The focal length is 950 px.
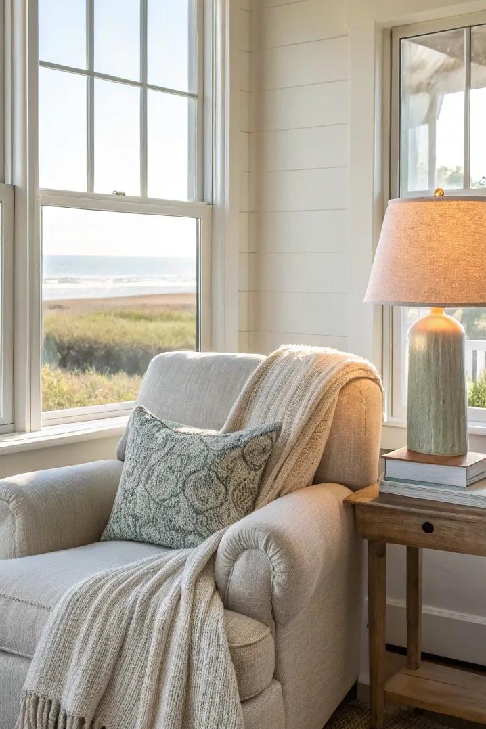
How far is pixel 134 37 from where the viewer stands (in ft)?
10.8

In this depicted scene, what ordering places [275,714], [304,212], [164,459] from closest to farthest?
[275,714] → [164,459] → [304,212]

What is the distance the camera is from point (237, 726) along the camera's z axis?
190cm

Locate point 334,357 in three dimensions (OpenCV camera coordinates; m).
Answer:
(0.26, -0.02, 2.67)

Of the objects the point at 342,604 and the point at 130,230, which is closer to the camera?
the point at 342,604

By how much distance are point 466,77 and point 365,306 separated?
0.79 m

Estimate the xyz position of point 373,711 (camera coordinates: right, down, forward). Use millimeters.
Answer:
(350, 933, 2529)

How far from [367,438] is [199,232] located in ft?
4.11

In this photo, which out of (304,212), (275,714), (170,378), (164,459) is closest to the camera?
(275,714)

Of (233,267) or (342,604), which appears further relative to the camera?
(233,267)

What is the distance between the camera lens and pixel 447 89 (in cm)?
311

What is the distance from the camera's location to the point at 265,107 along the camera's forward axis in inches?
140

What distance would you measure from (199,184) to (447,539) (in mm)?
1752

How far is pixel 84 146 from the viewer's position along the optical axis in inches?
124

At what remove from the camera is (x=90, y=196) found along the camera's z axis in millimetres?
3147

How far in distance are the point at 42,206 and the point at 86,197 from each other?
171 mm

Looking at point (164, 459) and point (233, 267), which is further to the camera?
point (233, 267)

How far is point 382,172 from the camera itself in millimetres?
3241

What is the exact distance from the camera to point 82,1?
3118 mm

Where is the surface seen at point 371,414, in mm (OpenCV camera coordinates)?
(356, 140, 2645)

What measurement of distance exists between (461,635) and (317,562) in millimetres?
1166

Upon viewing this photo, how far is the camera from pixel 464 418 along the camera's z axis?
2541 mm

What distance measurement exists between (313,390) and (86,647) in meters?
0.93
